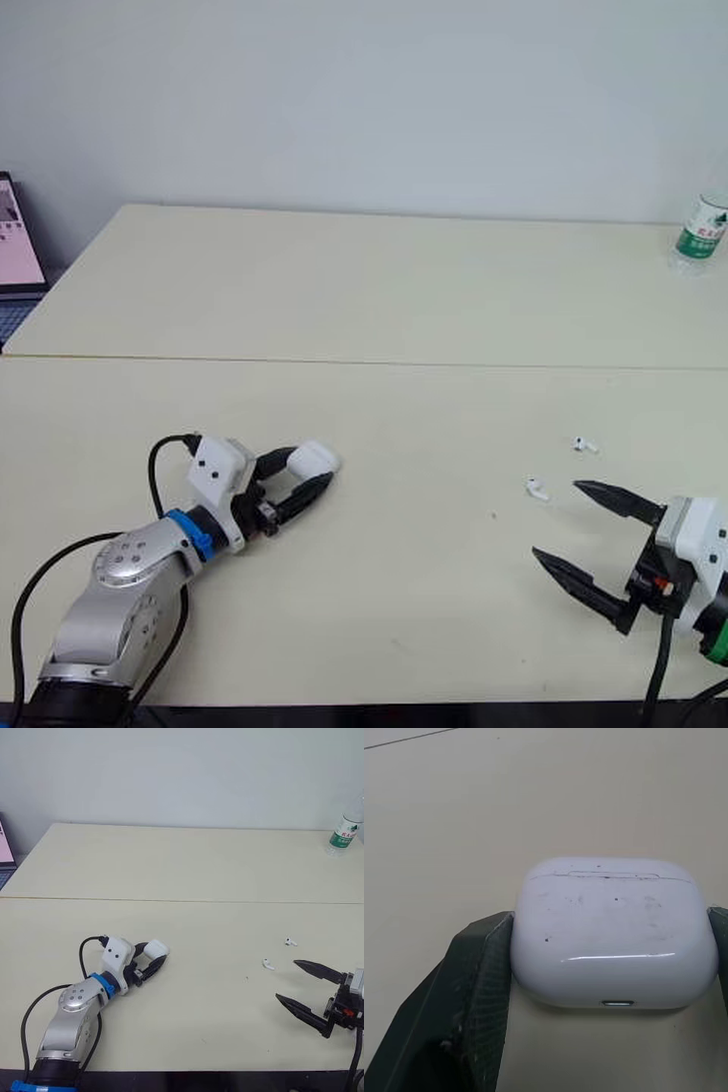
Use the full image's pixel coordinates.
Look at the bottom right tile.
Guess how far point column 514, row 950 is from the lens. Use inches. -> 3.5 in
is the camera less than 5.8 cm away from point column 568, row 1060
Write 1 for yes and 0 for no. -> 0
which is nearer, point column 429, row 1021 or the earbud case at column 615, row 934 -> point column 429, row 1021
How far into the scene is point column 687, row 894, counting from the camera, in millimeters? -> 93 mm
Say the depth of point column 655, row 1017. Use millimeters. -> 101 mm
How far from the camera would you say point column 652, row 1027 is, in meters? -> 0.100 m
